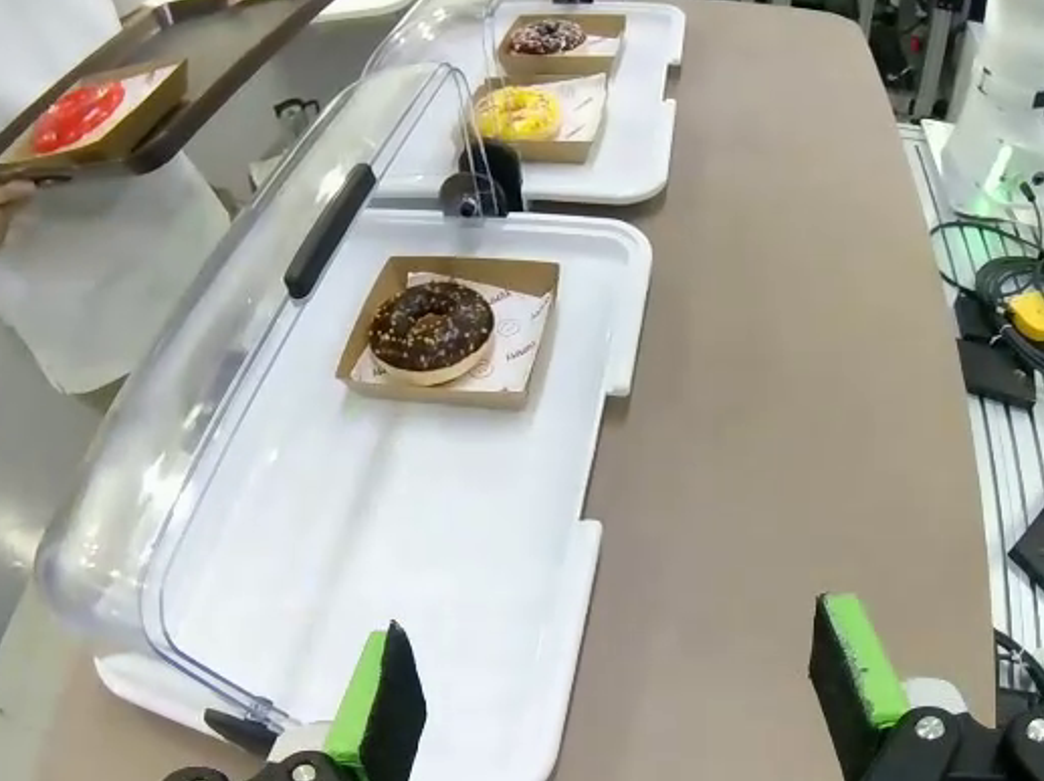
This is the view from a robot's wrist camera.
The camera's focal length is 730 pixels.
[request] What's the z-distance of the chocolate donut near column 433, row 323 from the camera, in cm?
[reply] 55.1 cm
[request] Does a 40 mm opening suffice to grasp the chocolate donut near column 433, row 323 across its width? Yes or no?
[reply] no
